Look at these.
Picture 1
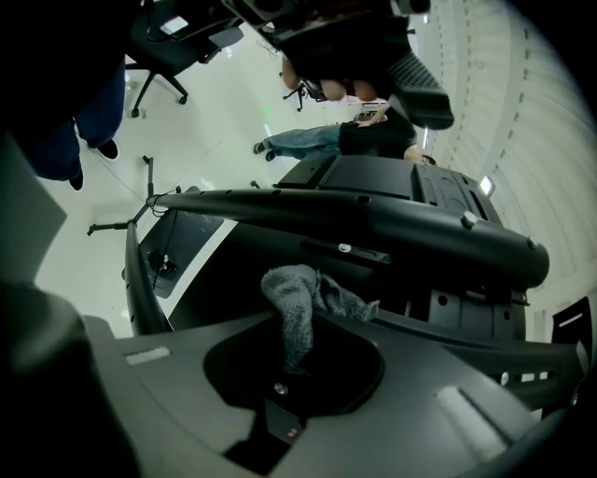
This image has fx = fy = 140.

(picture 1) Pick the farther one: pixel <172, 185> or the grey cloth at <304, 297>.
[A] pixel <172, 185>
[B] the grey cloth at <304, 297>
A
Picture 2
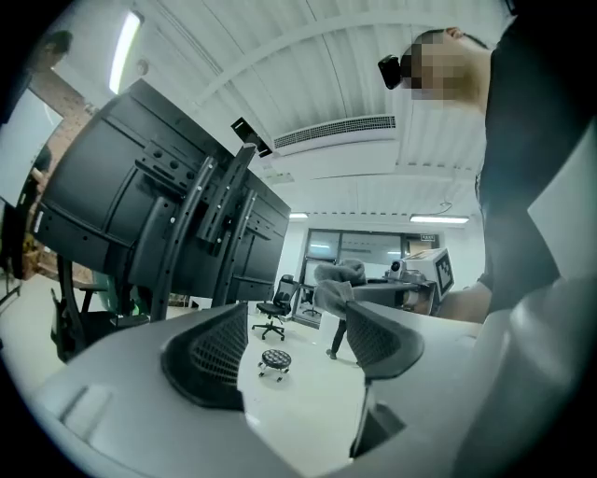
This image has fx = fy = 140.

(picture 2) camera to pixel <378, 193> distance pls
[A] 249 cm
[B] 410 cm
A
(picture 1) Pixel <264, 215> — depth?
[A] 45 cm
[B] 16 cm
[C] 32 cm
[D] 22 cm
B
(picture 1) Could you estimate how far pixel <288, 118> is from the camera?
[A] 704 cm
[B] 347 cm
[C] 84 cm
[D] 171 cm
D
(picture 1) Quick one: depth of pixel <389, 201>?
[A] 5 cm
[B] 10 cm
B
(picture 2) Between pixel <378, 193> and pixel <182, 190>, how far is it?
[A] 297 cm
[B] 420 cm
A
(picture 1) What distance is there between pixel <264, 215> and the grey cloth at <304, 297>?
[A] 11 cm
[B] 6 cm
A
